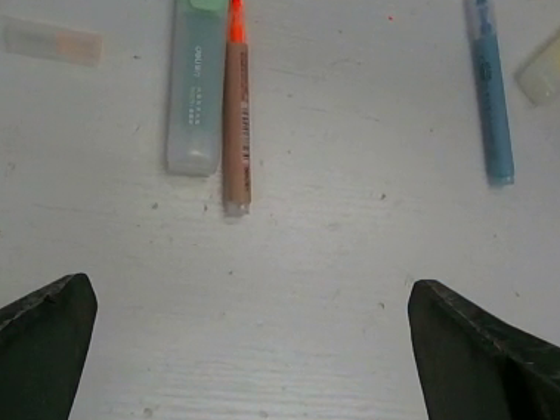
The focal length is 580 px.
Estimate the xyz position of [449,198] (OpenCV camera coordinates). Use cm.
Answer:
(9.0, -0.6, 31.0)

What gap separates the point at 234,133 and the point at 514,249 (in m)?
0.167

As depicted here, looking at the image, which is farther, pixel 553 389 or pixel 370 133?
pixel 370 133

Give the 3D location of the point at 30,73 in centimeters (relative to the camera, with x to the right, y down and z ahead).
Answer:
(-11.1, -6.1, 25.5)

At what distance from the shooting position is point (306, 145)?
0.950 feet

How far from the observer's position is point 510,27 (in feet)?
1.079

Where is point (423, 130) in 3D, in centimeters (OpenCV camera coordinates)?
(7.5, -4.2, 30.8)

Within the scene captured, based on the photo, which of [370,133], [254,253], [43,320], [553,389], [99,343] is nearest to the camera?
[553,389]

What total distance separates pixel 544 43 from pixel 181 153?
21.9cm

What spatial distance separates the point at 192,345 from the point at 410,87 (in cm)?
17.2

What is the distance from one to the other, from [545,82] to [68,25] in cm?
25.0

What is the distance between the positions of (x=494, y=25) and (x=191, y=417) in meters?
0.258

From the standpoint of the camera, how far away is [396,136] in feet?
0.996

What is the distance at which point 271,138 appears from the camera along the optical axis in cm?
28.4

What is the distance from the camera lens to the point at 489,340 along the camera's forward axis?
99 millimetres

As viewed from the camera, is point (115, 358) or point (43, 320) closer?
point (43, 320)

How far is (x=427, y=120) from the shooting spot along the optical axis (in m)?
0.309

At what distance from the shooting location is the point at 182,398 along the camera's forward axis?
0.263 metres

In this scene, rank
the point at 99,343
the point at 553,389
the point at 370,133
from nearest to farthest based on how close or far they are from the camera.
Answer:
the point at 553,389, the point at 99,343, the point at 370,133

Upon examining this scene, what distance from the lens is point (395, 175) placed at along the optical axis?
302mm

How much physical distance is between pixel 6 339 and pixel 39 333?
1.5 centimetres

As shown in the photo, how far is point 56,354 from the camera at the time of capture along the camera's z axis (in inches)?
4.95

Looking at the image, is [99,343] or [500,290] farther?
[500,290]
